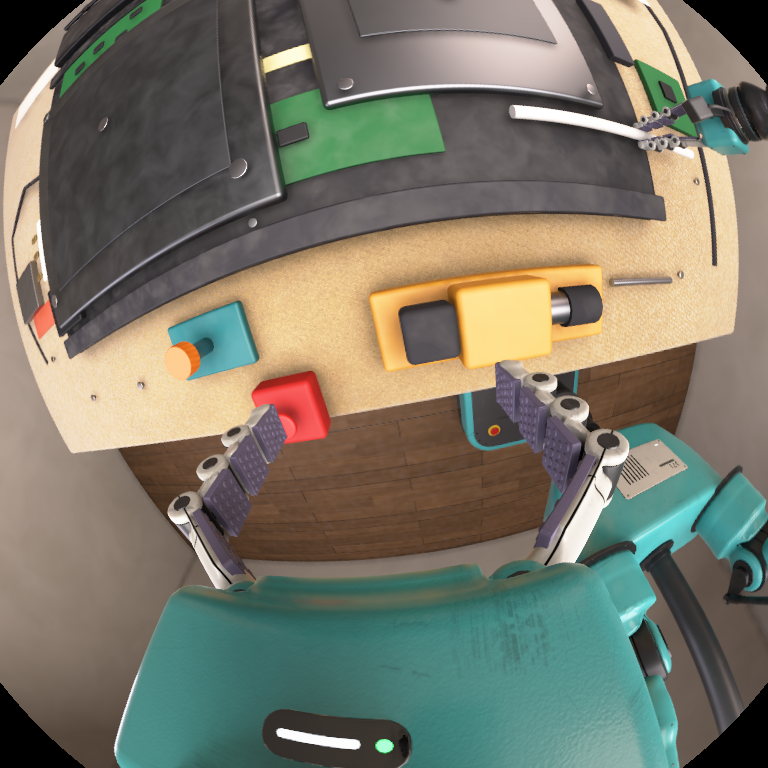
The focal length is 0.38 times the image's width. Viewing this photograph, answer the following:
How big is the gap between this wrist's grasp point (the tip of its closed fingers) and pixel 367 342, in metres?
0.24

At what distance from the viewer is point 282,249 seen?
0.29 m

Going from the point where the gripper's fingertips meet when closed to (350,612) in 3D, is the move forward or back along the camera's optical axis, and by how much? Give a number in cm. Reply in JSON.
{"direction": "back", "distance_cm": 11.5}

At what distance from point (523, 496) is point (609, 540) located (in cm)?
139.3

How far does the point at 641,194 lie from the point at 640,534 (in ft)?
1.61

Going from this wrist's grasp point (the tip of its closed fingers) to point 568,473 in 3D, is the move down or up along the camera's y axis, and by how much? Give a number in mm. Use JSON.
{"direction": "down", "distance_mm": 19}

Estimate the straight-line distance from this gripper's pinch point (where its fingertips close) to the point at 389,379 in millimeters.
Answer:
255

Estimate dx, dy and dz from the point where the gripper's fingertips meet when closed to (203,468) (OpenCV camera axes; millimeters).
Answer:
(-74, 25, -48)

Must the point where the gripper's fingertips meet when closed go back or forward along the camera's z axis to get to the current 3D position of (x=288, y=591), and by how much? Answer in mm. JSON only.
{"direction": "back", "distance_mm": 107}

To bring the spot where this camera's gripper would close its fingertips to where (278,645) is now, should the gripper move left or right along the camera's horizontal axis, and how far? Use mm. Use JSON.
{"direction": "left", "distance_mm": 16}

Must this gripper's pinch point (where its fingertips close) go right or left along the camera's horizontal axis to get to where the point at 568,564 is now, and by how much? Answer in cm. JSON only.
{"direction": "right", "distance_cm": 2.9}

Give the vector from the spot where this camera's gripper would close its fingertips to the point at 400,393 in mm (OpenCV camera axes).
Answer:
(23, 4, 263)

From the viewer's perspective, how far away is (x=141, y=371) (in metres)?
0.40

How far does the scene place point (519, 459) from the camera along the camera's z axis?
1.40 m

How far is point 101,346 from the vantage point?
0.38m

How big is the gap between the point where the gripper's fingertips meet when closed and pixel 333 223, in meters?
0.23

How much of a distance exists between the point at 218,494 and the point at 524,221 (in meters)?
0.41

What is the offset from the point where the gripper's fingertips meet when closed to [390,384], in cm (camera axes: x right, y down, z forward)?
(0.9, -0.9, 25.7)

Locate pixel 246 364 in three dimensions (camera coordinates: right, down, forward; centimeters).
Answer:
(-19.1, -2.7, 37.7)

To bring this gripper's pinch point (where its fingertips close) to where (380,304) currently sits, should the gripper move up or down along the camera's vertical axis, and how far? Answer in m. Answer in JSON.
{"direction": "up", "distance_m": 0.100}
